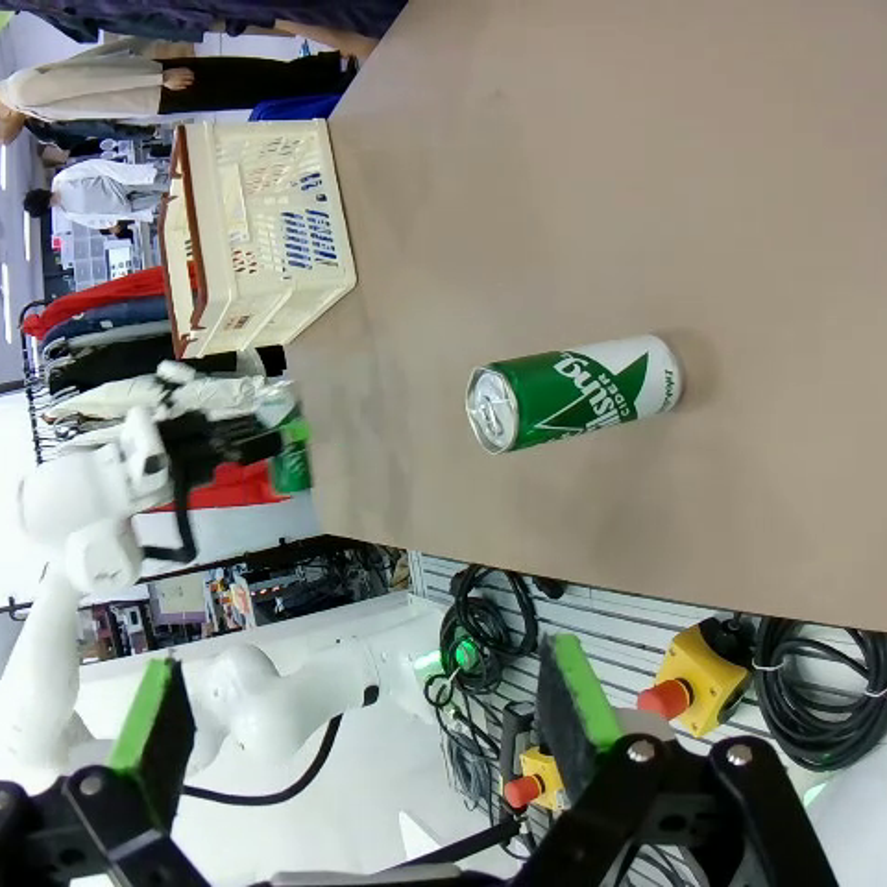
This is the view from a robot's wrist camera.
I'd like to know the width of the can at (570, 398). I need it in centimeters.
4.7
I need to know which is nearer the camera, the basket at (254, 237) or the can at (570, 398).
can
